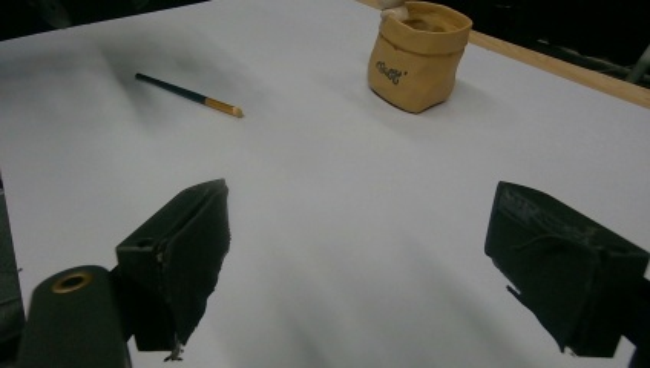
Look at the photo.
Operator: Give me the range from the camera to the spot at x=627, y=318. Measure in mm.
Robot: 67 mm.
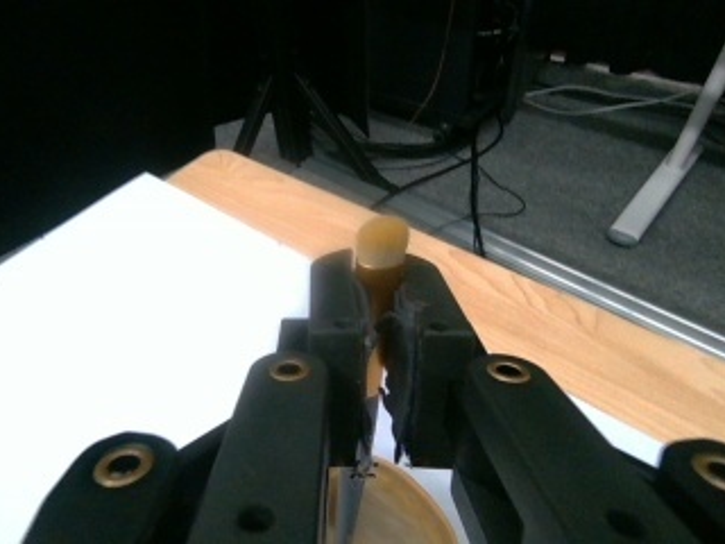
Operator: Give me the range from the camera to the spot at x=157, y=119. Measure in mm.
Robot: 1184 mm.
